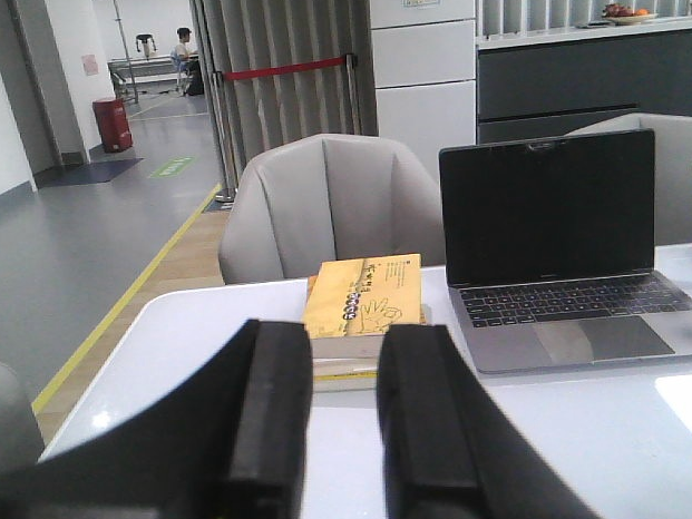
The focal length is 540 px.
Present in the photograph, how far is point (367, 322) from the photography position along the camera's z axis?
2.090 feet

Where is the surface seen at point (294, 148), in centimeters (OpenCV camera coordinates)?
(-11.1, -24.0, 117.2)

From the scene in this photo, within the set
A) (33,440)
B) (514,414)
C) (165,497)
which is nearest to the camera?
(165,497)

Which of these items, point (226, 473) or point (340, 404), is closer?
point (226, 473)

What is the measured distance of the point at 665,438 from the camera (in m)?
0.522

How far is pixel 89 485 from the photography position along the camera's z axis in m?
0.063

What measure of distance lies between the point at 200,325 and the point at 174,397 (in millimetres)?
750

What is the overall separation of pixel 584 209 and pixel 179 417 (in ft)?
2.617

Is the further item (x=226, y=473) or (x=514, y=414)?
(x=514, y=414)

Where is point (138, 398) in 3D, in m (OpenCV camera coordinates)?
(-0.244, 0.163, 0.657)

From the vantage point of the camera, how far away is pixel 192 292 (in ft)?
2.974

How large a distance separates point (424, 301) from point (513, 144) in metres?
0.256

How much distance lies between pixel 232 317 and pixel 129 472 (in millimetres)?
766

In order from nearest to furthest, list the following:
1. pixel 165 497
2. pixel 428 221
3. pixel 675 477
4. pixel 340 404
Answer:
pixel 165 497 < pixel 675 477 < pixel 340 404 < pixel 428 221

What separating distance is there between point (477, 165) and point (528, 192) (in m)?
0.083

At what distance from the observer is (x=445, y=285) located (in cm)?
83.6

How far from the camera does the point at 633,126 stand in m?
1.066

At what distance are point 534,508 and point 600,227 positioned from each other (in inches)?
31.52

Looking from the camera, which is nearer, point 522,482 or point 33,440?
point 522,482

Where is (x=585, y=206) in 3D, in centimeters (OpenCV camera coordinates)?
(34.2, -7.6, 78.1)

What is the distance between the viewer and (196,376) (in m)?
0.089

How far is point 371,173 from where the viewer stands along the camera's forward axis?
1.138m

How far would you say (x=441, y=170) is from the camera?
0.771 metres
